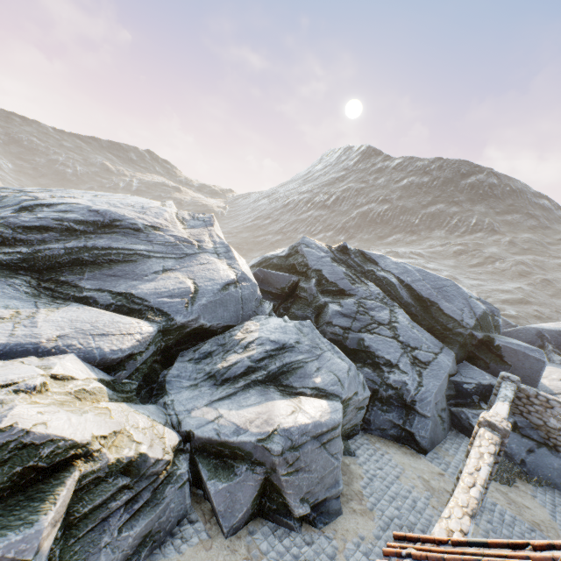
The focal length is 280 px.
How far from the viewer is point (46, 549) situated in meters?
3.77

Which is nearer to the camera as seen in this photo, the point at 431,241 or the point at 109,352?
the point at 109,352

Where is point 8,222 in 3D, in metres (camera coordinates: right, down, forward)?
(-10.45, -2.24, 10.77)

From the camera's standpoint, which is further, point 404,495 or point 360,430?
point 360,430

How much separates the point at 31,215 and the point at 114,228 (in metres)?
2.91

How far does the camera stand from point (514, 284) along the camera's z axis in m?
46.2

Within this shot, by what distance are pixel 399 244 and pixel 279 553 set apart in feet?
243

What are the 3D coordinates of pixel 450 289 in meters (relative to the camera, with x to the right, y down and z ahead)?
(10.39, 0.56, 17.09)

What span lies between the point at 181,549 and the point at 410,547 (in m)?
4.92

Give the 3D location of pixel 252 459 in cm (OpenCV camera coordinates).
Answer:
(-69, 445, 696)

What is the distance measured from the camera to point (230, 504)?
648 cm

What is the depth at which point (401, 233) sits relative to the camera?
7588cm

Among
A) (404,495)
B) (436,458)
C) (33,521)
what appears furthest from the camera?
(436,458)

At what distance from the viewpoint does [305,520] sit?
23.6 feet

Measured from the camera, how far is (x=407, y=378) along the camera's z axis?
11.7m

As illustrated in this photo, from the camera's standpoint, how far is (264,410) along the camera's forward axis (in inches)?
314

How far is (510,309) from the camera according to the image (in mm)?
35781

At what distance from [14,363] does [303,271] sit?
13578mm

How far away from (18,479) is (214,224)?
14.2m

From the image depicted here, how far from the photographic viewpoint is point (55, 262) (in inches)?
424

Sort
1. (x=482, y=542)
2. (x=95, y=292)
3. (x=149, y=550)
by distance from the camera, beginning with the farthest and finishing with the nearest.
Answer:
(x=95, y=292), (x=149, y=550), (x=482, y=542)

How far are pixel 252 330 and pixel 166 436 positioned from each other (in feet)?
17.0
